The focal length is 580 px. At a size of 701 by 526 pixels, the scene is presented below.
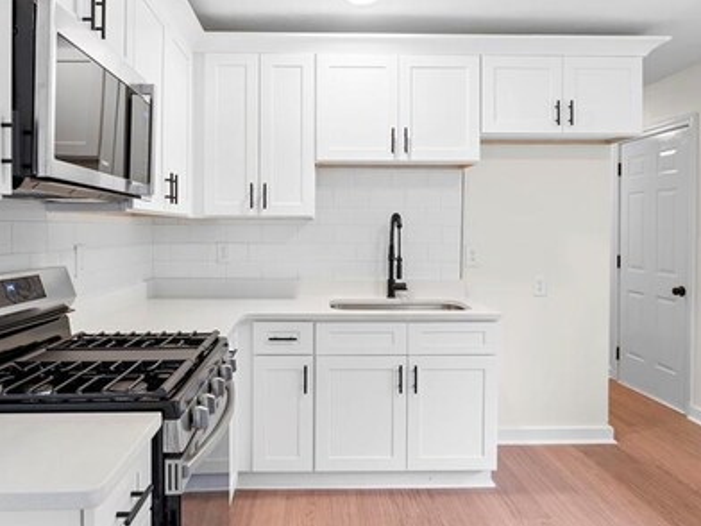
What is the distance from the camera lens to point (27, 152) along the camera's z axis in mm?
1174

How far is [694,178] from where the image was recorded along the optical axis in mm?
4115

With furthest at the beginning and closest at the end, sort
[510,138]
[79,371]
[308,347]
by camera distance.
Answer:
[510,138], [308,347], [79,371]

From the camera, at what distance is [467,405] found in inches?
117

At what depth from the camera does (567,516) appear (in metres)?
2.76

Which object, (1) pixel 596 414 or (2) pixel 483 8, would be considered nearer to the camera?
(2) pixel 483 8

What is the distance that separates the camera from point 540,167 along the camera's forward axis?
3646mm

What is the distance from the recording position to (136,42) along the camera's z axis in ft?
6.86

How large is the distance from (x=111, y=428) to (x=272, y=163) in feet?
7.04

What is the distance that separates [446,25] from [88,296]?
237 centimetres

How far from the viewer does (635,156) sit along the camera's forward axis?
4.79m

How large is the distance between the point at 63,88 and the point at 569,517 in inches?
106

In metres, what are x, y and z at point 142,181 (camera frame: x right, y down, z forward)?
(-0.69, -0.27, 1.89)

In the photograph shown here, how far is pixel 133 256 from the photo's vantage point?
122 inches

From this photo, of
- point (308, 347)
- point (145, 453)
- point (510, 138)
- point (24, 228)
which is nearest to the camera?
point (145, 453)

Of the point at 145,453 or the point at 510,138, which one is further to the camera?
the point at 510,138

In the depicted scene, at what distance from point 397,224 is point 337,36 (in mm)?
1113

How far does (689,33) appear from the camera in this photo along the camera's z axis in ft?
11.3

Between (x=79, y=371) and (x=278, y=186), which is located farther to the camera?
(x=278, y=186)

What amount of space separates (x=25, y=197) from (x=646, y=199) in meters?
4.45

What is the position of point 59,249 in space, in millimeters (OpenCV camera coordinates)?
(-1127, -54, 2225)

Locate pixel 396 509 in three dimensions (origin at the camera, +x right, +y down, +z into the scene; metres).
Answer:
(0.21, 1.14, 2.79)

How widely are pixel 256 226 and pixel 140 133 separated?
5.50 feet
